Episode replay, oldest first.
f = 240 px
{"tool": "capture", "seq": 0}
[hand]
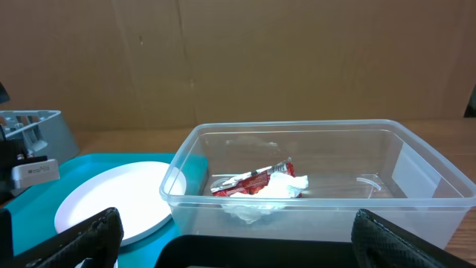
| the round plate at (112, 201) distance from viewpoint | 38.7 cm |
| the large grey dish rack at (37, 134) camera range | 47.3 cm |
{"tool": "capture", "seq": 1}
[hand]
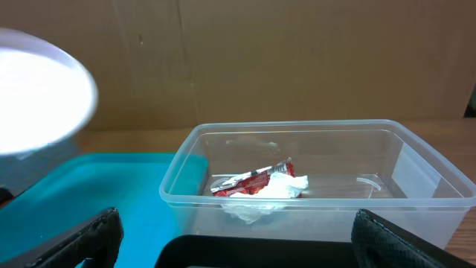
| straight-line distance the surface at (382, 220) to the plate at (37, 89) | 38.2 cm |
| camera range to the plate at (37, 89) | 30.2 cm |
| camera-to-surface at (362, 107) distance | 59.5 cm |
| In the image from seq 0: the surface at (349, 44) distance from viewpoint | 53.1 cm |
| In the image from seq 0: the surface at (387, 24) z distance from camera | 50.7 cm |
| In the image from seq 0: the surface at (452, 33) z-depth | 50.5 cm |
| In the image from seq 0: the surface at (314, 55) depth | 54.6 cm |
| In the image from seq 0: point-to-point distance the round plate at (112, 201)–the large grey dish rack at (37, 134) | 23.7 cm |
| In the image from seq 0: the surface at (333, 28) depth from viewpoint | 51.8 cm |
